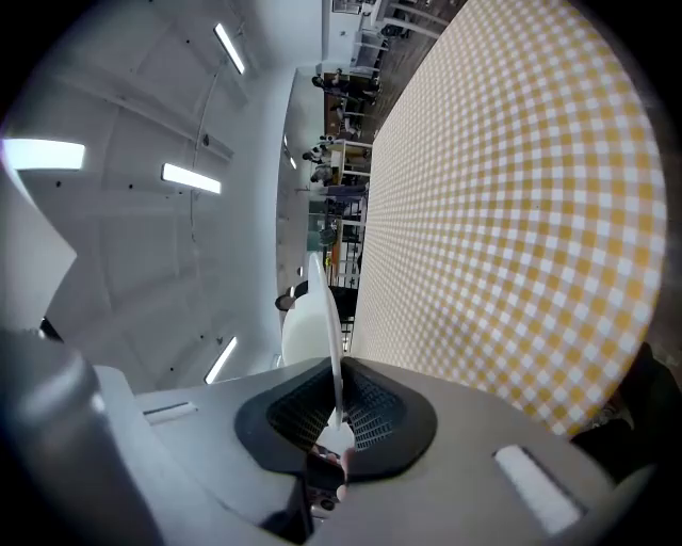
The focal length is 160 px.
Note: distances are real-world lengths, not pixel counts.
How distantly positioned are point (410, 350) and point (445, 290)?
153mm

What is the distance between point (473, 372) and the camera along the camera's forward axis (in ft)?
0.47

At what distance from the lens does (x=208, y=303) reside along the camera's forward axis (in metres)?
2.94

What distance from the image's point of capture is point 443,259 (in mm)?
226

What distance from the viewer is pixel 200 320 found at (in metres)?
2.68

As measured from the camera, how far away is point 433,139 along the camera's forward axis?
227mm

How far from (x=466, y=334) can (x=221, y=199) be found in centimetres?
444.4

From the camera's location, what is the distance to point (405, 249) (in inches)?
14.22

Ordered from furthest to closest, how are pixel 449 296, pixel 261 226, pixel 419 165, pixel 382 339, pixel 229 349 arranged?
pixel 261 226 → pixel 229 349 → pixel 382 339 → pixel 419 165 → pixel 449 296

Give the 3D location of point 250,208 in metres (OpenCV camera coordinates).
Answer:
(-2.123, -1.558, 3.254)

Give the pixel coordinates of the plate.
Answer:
[323,310]

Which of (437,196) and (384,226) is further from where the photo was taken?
(384,226)

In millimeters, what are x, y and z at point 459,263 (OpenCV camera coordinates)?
(161, -16, 191)

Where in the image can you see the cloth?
(513, 192)

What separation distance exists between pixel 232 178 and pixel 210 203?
82.4 centimetres

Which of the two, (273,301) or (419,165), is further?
(273,301)

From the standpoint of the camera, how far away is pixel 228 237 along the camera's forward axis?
3.30m

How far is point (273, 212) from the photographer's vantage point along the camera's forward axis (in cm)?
334.3

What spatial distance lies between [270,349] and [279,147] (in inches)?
209.79
